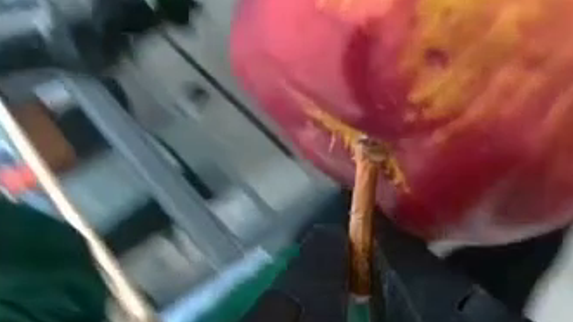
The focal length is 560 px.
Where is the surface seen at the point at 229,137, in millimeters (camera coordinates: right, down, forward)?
(-286, -120, 2858)

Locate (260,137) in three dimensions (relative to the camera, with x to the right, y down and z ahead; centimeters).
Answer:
(-12.5, -11.7, 278.3)

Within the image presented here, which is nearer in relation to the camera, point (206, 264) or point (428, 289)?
point (428, 289)

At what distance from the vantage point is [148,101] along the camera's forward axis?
3048mm

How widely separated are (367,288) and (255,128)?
2715 mm

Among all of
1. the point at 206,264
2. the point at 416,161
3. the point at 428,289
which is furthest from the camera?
the point at 206,264

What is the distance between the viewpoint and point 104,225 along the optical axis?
6.693 feet

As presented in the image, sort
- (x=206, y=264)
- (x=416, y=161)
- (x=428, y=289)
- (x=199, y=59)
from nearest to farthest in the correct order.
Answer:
1. (x=428, y=289)
2. (x=416, y=161)
3. (x=206, y=264)
4. (x=199, y=59)

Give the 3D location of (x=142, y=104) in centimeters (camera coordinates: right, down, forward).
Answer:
(-76.2, -30.2, 301.7)

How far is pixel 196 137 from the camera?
2912 mm

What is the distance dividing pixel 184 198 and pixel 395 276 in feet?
6.204

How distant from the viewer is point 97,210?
6.879 ft

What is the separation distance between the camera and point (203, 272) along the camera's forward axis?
71.76 inches

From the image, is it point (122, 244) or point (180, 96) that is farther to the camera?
point (180, 96)

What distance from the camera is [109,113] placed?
2156 millimetres

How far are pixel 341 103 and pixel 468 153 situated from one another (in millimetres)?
23

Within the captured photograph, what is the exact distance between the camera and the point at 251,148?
2.794m

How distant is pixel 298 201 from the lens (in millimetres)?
2060

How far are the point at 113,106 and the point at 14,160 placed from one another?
434mm

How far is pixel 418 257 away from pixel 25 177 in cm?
225.3

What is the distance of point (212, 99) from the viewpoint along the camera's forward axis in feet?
9.666

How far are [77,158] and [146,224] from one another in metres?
0.552
